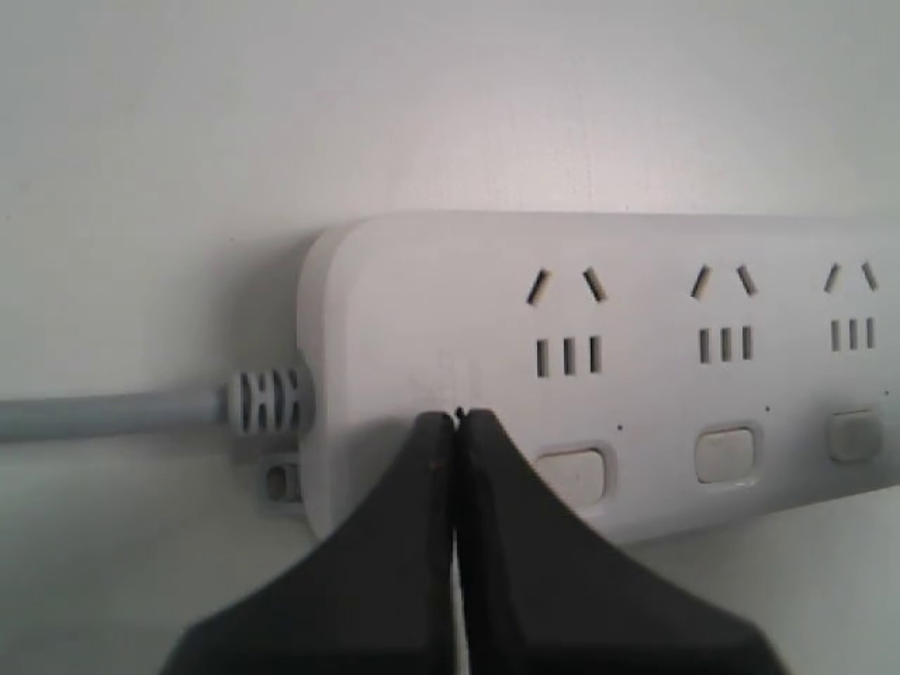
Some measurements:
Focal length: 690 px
Input: Quick check: fingertips to the power strip, along the approach axis, how far? Report lengths in centimetres. Digits only.
Output: 4
Input: What two moves in the plane normal to the approach direction would put the TCP in line with the power strip? Report lengths in centimetres. Digits only. Positive means right and down.
Output: (5, 0)
